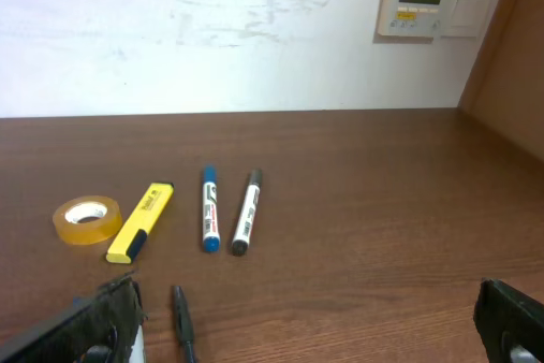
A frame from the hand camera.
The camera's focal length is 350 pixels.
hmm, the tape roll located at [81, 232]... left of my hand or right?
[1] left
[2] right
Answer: 1
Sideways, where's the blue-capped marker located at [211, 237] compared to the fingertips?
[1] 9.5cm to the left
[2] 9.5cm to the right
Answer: 1
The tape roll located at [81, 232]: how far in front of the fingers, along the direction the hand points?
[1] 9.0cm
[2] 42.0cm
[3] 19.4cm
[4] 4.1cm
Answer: 3
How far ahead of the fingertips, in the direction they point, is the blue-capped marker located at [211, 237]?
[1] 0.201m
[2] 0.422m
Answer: 1
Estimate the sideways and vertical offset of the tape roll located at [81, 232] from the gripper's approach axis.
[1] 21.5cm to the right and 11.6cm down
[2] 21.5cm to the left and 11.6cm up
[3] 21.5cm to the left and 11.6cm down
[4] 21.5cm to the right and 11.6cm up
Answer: 3
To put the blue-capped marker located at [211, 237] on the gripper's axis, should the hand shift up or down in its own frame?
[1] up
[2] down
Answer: 2
